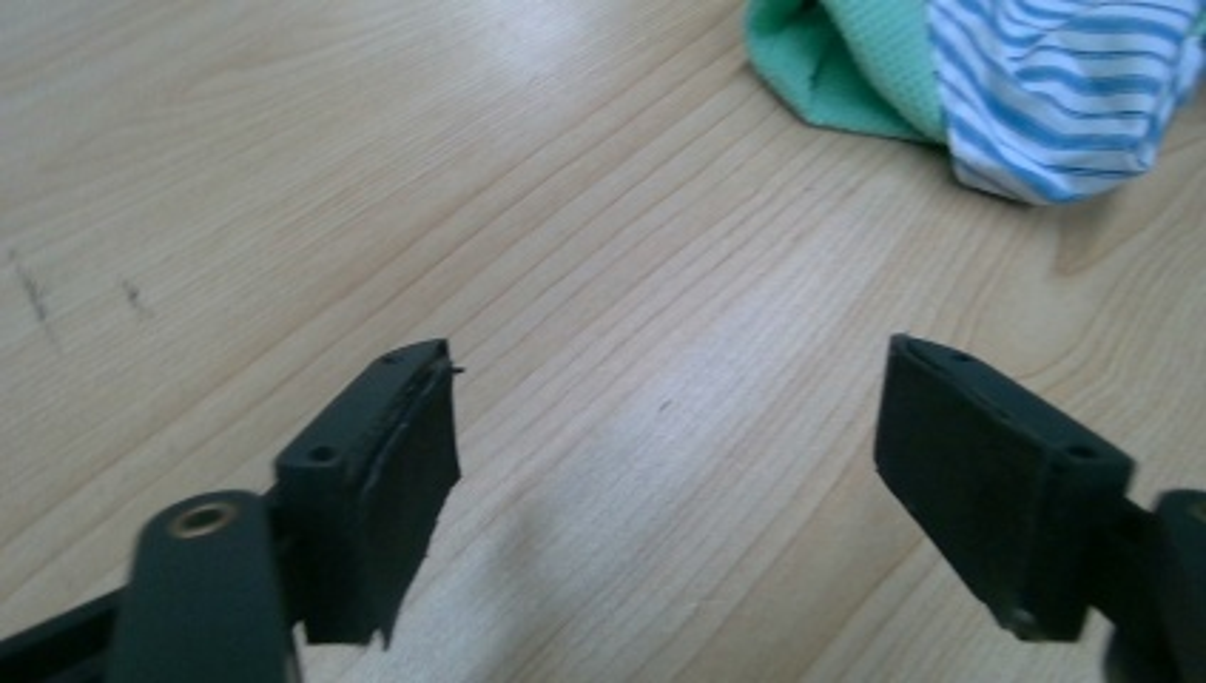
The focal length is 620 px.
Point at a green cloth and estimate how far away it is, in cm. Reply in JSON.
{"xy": [840, 49], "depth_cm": 18.8}
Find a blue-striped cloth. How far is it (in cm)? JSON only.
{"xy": [1070, 75], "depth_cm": 16.6}
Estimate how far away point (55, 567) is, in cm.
13.6
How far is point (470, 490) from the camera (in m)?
0.141
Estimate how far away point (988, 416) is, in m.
0.075
